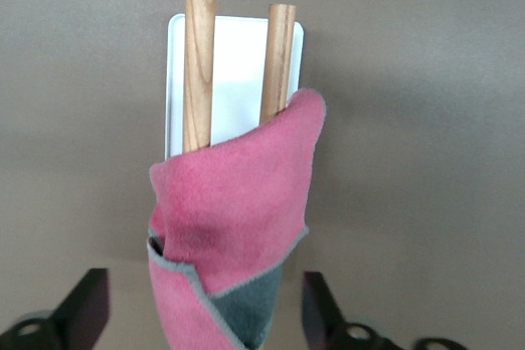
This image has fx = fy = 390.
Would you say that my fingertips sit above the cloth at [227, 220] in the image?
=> no
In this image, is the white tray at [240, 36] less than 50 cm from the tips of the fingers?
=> yes
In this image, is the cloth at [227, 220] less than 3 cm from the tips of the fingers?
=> no
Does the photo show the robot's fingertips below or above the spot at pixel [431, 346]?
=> above
